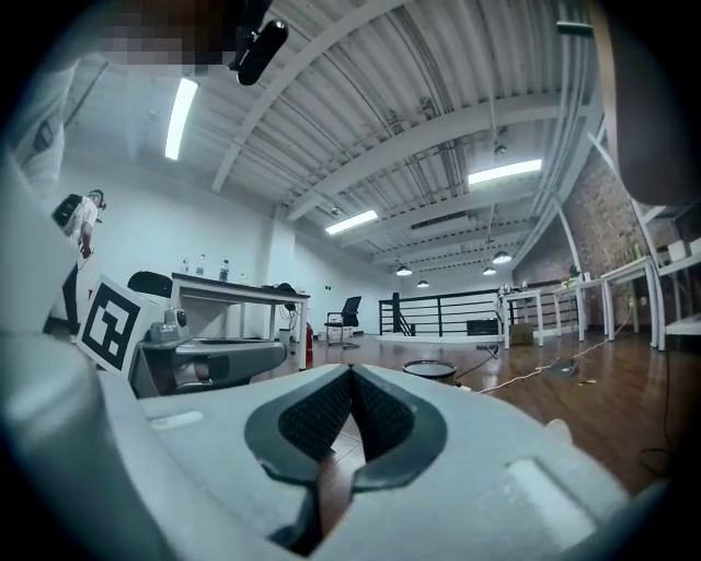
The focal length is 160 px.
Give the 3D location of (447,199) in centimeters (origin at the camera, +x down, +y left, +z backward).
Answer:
(-183.9, -210.9, -316.8)

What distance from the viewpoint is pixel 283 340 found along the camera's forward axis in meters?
2.859

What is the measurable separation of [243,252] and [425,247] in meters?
5.237

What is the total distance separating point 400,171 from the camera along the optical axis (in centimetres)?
258.5

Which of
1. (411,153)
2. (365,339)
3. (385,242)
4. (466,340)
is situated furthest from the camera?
(385,242)

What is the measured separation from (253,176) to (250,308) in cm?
249.1

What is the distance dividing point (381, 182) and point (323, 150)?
4.085ft

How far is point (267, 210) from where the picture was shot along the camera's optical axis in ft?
10.622

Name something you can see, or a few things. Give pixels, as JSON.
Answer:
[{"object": "wastebasket", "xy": [428, 370]}]

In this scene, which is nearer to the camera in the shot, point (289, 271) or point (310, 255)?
point (289, 271)

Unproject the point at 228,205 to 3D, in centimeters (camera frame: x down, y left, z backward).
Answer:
(-148.5, 240.9, -257.0)

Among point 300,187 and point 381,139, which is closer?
point 381,139

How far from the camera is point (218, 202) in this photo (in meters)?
2.418

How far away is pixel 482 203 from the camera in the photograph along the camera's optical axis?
2.713 meters

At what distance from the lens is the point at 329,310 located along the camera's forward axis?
4409mm

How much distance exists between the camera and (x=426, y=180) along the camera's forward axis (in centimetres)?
273.7

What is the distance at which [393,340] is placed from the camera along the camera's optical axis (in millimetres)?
3713

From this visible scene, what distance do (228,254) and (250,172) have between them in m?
1.578
